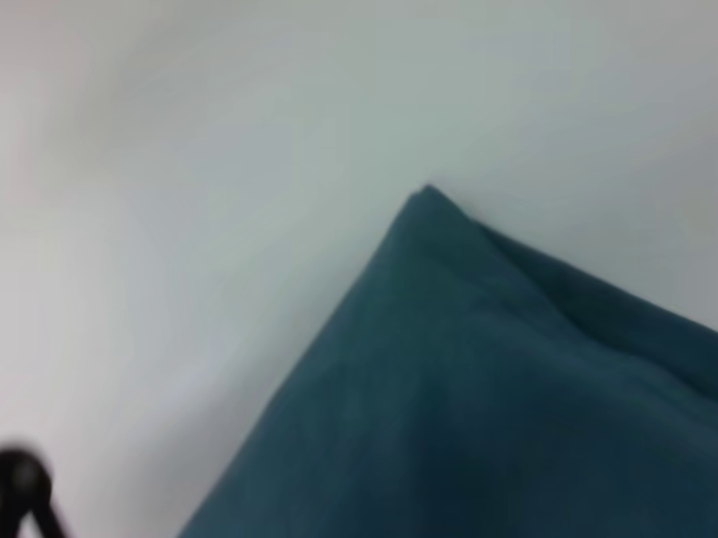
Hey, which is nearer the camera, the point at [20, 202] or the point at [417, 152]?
point at [417, 152]

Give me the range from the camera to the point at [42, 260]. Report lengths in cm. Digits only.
45.2

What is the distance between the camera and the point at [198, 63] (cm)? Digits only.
47.3

